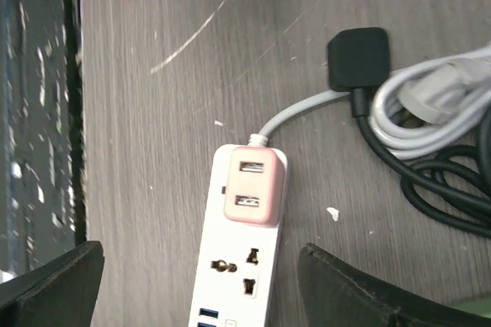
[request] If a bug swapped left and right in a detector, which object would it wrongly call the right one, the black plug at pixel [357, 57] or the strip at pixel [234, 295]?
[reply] the strip
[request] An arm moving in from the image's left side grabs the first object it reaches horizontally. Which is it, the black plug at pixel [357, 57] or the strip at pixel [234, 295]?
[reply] the strip
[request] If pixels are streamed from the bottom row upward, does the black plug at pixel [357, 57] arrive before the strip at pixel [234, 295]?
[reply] no
